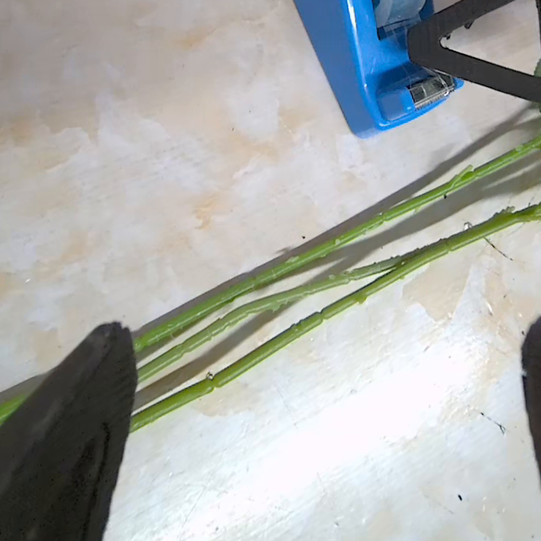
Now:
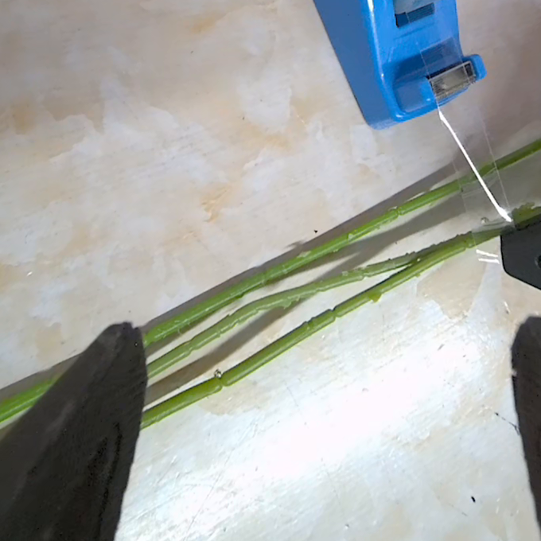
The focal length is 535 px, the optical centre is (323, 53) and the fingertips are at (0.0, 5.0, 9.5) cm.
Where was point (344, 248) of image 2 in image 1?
[332, 253]
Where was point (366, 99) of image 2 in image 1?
[350, 108]
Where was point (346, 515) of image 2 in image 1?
[335, 514]
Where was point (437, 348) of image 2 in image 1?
[423, 350]
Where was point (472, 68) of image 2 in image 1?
[450, 78]
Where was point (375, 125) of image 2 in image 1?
[360, 134]
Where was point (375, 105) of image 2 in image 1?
[359, 114]
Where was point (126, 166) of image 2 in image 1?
[120, 176]
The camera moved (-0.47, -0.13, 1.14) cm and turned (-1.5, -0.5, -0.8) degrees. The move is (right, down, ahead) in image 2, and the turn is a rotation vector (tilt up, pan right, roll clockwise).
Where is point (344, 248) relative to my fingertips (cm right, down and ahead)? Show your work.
In image 1: (332, 253)
Lens distortion: small
Corrected for the turn = (332, 253) rotated by (1.5, 0.5, 0.8) degrees = (334, 237)
Parallax in y = 237 - 248 = -11 px
Pixels from centre = 237 - 53 = 184 px
Depth = (focal length * move down - pixels from centre * move ahead) / parallax = (535 * (-0.13) - 184 * 1.14) / (-11) = (-69.55 - 209.76) / (-11) = -279.31 / (-11) = 25.4 cm
Right of the camera: about 1.0 cm
Down from the camera: about 8.7 cm
Offset = (right, down, depth) - fingertips = (1.0, 8.7, 25.4) - (0.0, 5.0, 9.5) = (1.0, 3.7, 15.9) cm
Between the fingers? no
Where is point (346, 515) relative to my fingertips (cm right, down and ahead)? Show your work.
In image 1: (335, 514)
Lens distortion: small
Corrected for the turn = (335, 514) rotated by (1.5, 0.5, 0.8) degrees = (333, 490)
Parallax in y = 490 - 515 = -25 px
Pixels from centre = 490 - 53 = 437 px
Depth = (focal length * move down - pixels from centre * move ahead) / parallax = (535 * (-0.13) - 437 * 1.14) / (-25) = (-69.55 - 498.18) / (-25) = -567.73 / (-25) = 22.7 cm
Right of the camera: about 1.0 cm
Down from the camera: about 18.4 cm
Offset = (right, down, depth) - fingertips = (1.0, 18.4, 22.7) - (0.0, 5.0, 9.5) = (1.0, 13.4, 13.2) cm
Between the fingers? no
